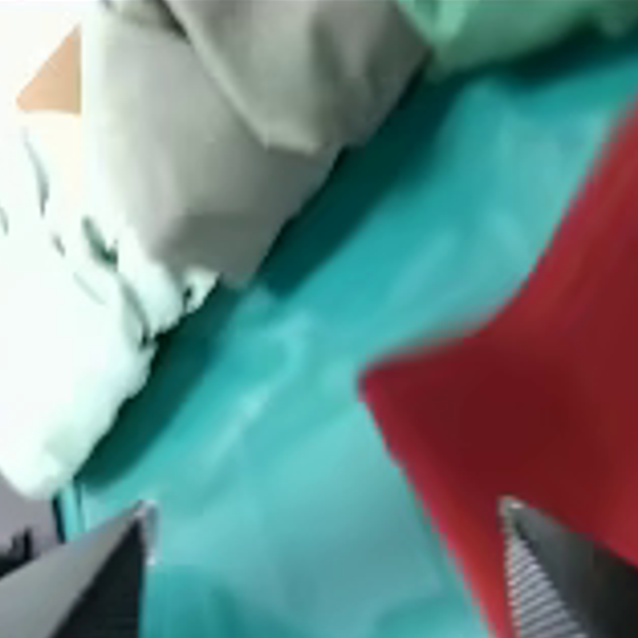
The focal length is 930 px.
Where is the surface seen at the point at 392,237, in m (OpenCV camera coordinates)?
(0.031, -0.035, 0.404)

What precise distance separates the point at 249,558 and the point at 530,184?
19.8 centimetres

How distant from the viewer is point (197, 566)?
0.431 metres

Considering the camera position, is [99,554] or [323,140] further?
[323,140]

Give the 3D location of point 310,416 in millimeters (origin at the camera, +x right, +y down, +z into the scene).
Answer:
(-4, 43, 408)

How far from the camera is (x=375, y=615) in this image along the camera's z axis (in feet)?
1.163

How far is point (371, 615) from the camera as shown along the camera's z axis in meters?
0.356

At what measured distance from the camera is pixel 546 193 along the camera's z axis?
358 millimetres

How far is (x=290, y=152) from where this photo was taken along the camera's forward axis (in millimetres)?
387

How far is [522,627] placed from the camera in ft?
0.493

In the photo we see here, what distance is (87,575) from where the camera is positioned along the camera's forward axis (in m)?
0.130

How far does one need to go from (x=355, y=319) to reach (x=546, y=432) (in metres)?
0.127

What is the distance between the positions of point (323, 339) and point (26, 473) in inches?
7.17

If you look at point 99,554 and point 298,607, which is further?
point 298,607

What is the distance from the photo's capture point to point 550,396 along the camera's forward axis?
30.0 centimetres

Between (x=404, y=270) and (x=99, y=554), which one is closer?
(x=99, y=554)

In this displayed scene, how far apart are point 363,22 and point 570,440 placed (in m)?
0.182

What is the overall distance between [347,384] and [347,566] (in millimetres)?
77

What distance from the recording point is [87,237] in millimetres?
472

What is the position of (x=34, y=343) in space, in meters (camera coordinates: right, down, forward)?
(-0.148, 0.013, 0.479)

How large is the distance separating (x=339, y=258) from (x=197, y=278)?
0.234ft
